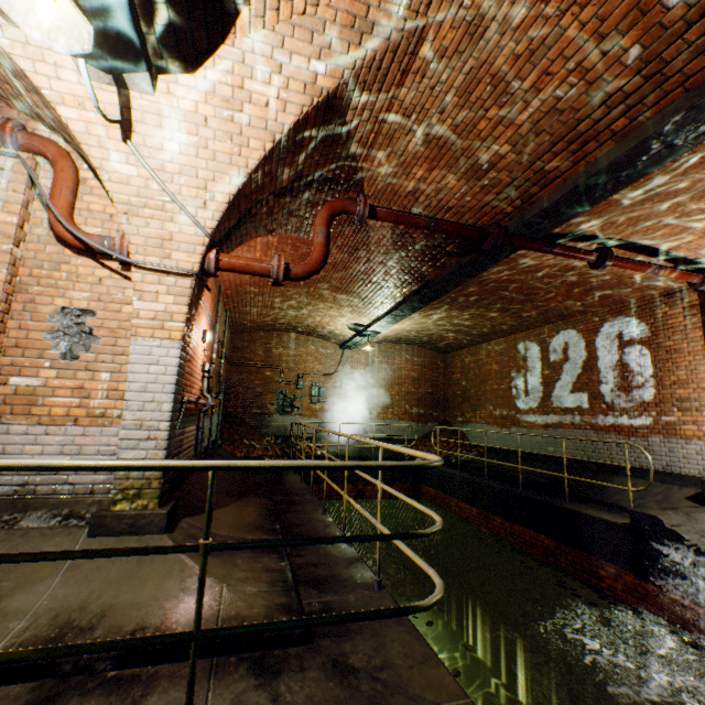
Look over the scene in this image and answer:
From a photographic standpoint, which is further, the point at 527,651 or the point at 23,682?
the point at 527,651

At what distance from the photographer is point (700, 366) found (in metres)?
6.84

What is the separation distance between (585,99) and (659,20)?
0.68 m

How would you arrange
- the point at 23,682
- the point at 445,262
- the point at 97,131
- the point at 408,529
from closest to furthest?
the point at 23,682, the point at 97,131, the point at 445,262, the point at 408,529

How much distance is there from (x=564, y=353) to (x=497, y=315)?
209cm

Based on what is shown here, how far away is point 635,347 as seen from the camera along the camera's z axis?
8.04 meters

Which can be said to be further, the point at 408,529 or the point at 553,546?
the point at 408,529

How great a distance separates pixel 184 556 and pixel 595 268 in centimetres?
680

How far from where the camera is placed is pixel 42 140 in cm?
362

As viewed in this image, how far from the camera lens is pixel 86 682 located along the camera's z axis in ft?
6.65

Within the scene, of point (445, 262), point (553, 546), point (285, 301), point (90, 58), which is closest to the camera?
point (90, 58)

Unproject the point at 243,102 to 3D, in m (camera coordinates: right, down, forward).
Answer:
(-1.00, -2.30, 3.26)

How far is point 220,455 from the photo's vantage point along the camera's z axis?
930 cm

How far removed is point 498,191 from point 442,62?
1878 mm

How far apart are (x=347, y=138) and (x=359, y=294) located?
5.19 meters

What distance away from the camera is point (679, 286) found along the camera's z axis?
730 cm

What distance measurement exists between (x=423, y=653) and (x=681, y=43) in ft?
16.2

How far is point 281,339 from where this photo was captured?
1420cm

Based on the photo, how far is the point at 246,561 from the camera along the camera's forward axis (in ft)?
11.2

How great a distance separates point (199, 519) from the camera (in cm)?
416

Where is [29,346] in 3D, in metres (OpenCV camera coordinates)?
(-3.19, -0.06, 3.48)

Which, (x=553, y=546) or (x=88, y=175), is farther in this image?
(x=553, y=546)

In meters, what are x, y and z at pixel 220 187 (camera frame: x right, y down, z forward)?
(-1.35, -1.69, 3.62)
